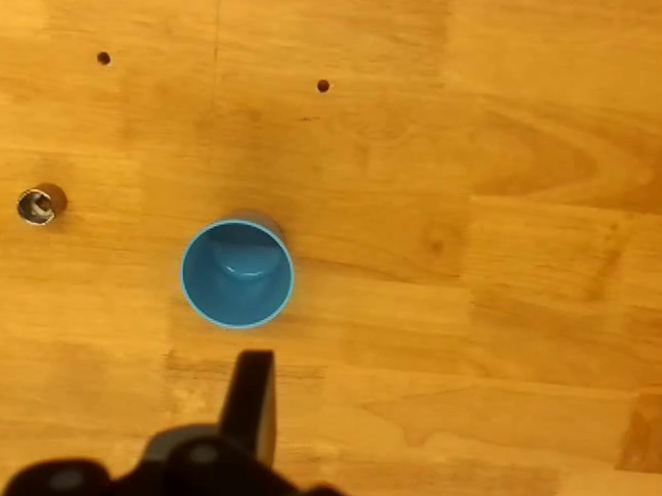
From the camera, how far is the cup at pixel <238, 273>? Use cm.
Roughly 56.9 cm.

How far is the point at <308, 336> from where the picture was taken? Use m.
Close to 0.612 m.

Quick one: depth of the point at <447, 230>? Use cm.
Around 58.7 cm.

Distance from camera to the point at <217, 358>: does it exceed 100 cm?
no

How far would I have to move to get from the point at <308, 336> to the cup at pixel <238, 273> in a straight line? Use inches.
Around 3.4 in.

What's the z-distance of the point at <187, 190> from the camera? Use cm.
Approximately 58.3 cm.

